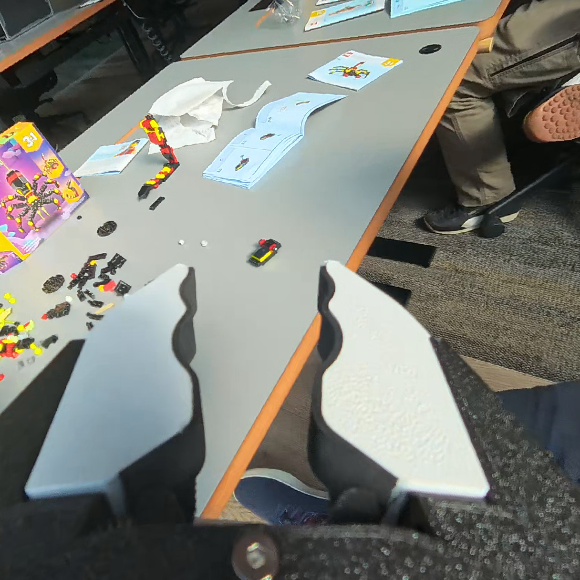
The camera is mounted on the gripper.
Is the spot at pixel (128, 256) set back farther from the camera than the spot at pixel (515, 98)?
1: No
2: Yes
1
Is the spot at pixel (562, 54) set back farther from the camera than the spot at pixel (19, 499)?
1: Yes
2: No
1
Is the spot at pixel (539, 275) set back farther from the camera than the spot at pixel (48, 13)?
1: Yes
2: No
2
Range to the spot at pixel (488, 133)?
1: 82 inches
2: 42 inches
2
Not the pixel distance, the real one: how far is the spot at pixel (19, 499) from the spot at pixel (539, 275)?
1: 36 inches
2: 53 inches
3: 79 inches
2
